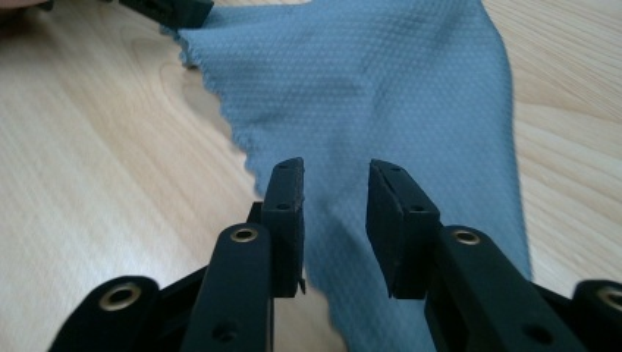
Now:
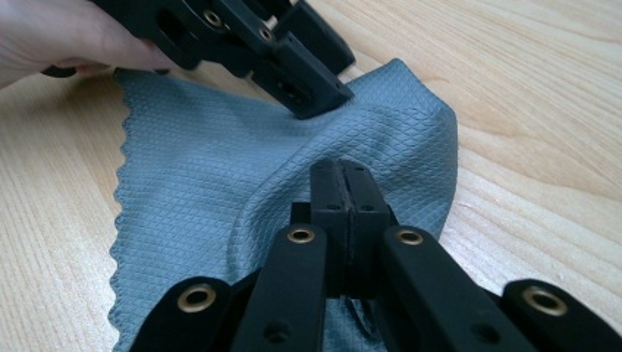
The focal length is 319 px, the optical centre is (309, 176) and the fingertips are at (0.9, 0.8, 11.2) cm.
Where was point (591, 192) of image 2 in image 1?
[566, 109]
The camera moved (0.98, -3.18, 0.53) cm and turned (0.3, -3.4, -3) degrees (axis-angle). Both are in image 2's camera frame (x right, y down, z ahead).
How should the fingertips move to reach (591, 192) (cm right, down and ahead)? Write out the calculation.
Match in image 1: (566, 109)
Lens distortion: small
Without the rotation = (566, 109) rotated by (-0.3, 3.4, 3) degrees = (602, 122)
Parallax in y = 122 - 192 = -70 px
Pixels from centre = 122 - 176 = -54 px
Depth = (focal length · move down - pixels from centre · move ahead) / parallax = (319 · (-3.18) - (-54) · 0.53) / (-70) = (-1014.42 - (-28.62)) / (-70) = -985.8 / (-70) = 14.1 cm
Right of the camera = (x - centre x) · depth / focal length = (591 - 309) · 14.1 / 319 = 12.5 cm
Down from the camera = (y - centre y) · depth / focal length = (192 - 176) · 14.1 / 319 = 0.7 cm
Offset = (right, down, depth) - fingertips = (12.5, 0.7, 14.1) - (0.9, 0.8, 11.2) = (11.6, -0.1, 2.9) cm
Between the fingers? no
